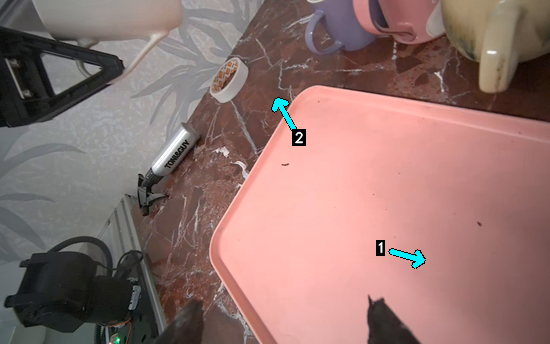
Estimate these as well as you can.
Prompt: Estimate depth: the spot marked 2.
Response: Depth: 425 mm.

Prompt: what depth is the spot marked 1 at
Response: It's 203 mm away.

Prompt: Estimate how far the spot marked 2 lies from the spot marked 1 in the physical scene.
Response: That's roughly 306 mm.

